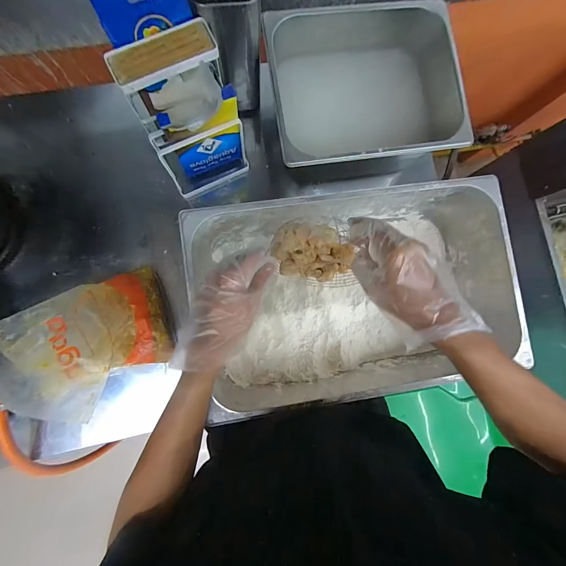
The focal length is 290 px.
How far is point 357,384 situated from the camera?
19.12 inches

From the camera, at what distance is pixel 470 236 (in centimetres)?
53.5

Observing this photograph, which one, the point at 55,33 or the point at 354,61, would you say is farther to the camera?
the point at 55,33

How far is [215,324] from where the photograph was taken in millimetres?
355

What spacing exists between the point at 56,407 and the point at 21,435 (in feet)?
0.199

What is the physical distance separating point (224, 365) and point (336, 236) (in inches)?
12.11

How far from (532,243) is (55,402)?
1.019 m

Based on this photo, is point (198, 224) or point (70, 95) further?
point (70, 95)

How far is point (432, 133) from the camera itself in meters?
0.588

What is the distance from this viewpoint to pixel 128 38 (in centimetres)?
39.5

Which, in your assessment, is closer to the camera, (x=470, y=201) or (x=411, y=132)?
(x=470, y=201)

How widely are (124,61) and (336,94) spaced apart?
1.489 ft

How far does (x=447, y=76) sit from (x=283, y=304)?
0.509 meters

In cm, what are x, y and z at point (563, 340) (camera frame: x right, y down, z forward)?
(58.9, 12.1, 61.2)

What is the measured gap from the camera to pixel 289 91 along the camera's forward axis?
0.693m

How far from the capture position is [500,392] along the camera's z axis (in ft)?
1.037

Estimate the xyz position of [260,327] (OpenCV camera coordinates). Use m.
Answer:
(-0.044, 0.086, 0.563)

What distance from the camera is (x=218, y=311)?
1.176 feet

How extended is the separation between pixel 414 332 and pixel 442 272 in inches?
13.18

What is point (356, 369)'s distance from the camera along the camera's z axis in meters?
0.535

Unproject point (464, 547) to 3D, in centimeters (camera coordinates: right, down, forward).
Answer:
(18.4, 26.9, 29.7)

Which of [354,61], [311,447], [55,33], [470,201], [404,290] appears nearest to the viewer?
[404,290]

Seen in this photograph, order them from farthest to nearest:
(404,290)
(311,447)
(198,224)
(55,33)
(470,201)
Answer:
(55,33) → (470,201) → (198,224) → (311,447) → (404,290)
